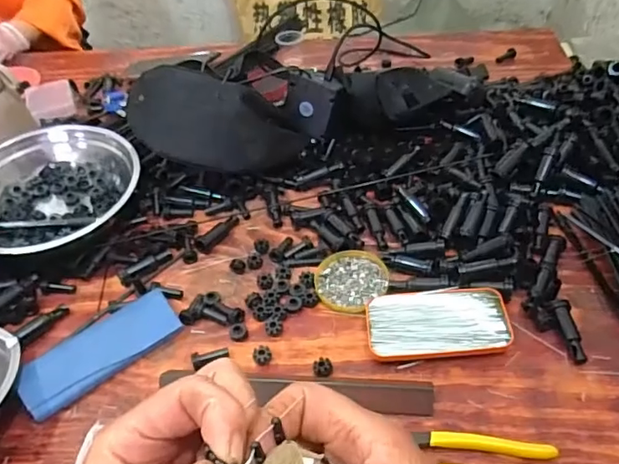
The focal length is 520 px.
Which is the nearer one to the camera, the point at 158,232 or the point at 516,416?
the point at 516,416

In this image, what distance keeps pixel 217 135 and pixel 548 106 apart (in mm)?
489

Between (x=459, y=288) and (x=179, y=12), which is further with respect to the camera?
(x=179, y=12)

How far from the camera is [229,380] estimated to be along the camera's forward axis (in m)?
0.249

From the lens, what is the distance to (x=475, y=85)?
758 millimetres

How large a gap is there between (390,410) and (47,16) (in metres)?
1.231

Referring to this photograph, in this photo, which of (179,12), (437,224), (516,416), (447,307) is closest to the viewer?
(516,416)

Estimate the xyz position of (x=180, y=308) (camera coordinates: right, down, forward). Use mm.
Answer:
(-146, 87, 602)

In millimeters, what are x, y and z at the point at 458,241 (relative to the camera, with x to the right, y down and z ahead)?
(178, 11, 611)

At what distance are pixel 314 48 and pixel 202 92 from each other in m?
0.408

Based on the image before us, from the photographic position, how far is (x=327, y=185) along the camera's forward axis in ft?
2.386

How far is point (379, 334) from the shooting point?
0.534m

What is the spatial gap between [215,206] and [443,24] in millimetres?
1123

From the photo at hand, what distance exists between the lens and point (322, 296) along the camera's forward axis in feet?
1.943

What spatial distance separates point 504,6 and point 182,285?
164.6 cm

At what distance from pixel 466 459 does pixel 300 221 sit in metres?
0.346

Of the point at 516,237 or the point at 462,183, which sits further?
the point at 462,183

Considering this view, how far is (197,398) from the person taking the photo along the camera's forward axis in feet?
0.725

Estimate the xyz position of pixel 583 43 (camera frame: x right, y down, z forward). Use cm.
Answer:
(51.5, -35.5, 95.7)

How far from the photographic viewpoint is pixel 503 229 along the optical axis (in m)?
0.613

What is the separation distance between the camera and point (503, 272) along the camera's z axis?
56.3cm

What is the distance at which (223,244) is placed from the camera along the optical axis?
680mm

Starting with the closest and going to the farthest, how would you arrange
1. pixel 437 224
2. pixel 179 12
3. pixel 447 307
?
pixel 447 307 → pixel 437 224 → pixel 179 12
